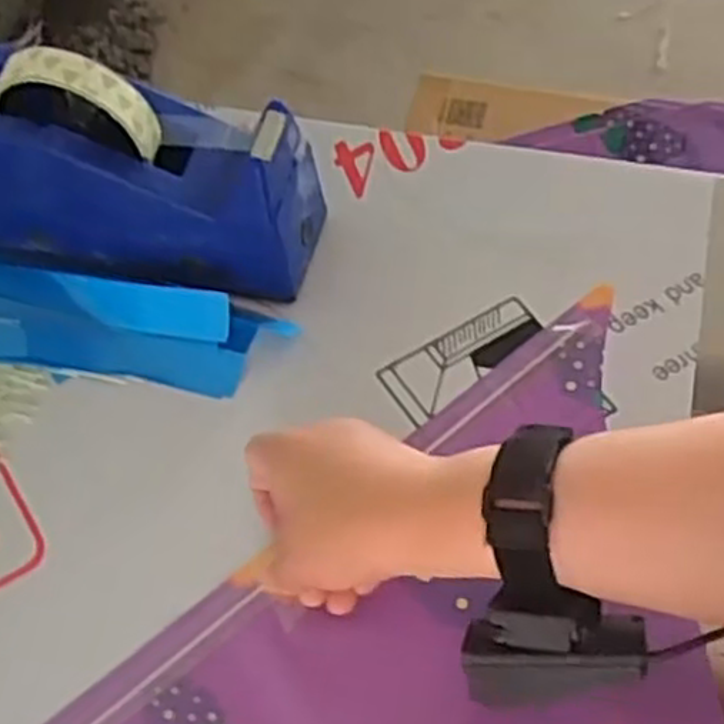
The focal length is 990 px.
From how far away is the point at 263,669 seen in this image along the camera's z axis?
1.486ft

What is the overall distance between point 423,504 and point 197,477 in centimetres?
17.7

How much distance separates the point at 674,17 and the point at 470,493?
1105 millimetres

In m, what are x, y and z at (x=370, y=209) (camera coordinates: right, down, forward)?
(0.006, -0.089, 0.596)

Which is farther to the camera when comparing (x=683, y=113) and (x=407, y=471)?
(x=683, y=113)

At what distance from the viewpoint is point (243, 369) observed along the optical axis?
0.537 metres

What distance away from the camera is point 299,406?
0.530 metres

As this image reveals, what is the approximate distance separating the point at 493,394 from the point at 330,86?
0.811 meters

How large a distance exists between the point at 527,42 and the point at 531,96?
0.280 metres

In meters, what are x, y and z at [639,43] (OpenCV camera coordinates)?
(0.351, -0.400, 1.275)

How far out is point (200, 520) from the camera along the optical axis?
1.663ft

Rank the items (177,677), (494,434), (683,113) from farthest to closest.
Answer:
1. (683,113)
2. (494,434)
3. (177,677)

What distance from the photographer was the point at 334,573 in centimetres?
40.4

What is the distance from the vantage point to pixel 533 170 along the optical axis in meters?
0.596

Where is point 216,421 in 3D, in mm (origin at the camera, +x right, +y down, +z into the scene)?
(-77, 33, 528)

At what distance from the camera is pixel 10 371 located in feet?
1.788

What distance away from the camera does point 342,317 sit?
0.553m

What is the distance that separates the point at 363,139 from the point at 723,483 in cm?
36.6

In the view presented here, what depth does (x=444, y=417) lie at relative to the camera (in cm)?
51.6

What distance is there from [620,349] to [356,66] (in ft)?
2.712

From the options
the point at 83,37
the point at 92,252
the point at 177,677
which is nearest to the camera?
the point at 177,677

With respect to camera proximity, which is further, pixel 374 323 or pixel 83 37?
pixel 83 37

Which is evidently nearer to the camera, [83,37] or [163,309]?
[163,309]
